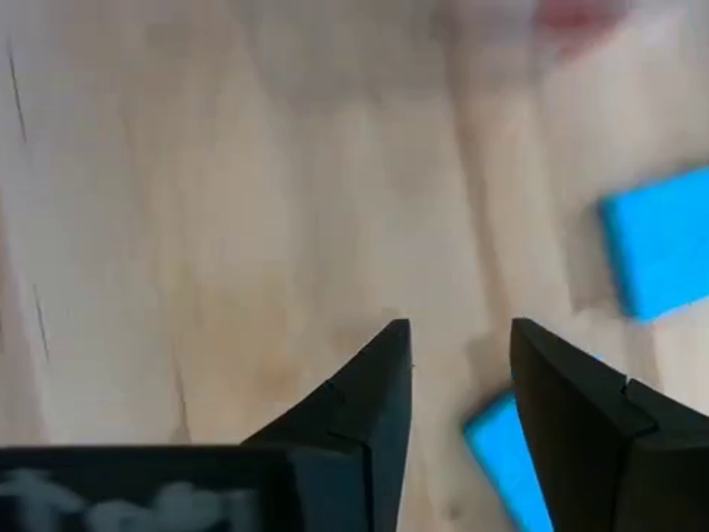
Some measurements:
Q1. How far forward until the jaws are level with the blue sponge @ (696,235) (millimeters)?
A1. about 133 mm

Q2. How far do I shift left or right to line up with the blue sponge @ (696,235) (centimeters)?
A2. right 12.5 cm

